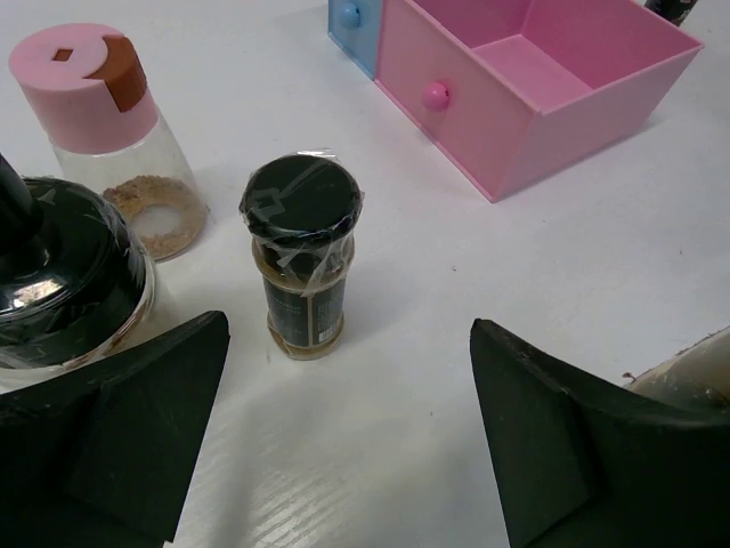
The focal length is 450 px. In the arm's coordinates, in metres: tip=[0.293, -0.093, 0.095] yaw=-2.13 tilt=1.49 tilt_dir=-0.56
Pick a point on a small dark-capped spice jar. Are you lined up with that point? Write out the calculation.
Small dark-capped spice jar: pixel (301, 257)
Where the gripper would land if it went straight down: (338, 410)
Error right in the picture ~ -0.017 m
Error up in the picture ~ 0.023 m
Picture right, in the arm's axes = (cos(yaw), sin(yaw)) = (cos(-2.13), sin(-2.13)) = (-0.531, -0.848)
Picture up, in the arm's axes = (-sin(yaw), cos(yaw)) = (0.848, -0.531)
Move = error right * picture right + error up * picture up = -0.017 * (-0.531, -0.848) + 0.023 * (0.848, -0.531) = (0.029, 0.002) m
Target = tip + move = (0.293, -0.093) + (0.029, 0.002) = (0.322, -0.091) m
Distance to move = sqrt(0.029**2 + 0.002**2) = 0.029 m
Lined up (within 0.02 m)? 0.029 >= 0.02, so no
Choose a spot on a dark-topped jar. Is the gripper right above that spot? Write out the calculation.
Dark-topped jar: pixel (63, 268)
Where the gripper would land if it went straight down: (338, 410)
Error right in the picture ~ -0.086 m
Error up in the picture ~ 0.005 m
Picture right, in the arm's axes = (cos(yaw), sin(yaw)) = (cos(-2.13), sin(-2.13)) = (-0.531, -0.848)
Picture up, in the arm's axes = (-sin(yaw), cos(yaw)) = (0.848, -0.531)
Move = error right * picture right + error up * picture up = -0.086 * (-0.531, -0.848) + 0.005 * (0.848, -0.531) = (0.050, 0.070) m
Target = tip + move = (0.293, -0.093) + (0.050, 0.070) = (0.343, -0.023) m
Distance to move = sqrt(0.050**2 + 0.070**2) = 0.086 m
Lined up (within 0.02 m)? 0.086 >= 0.02, so no
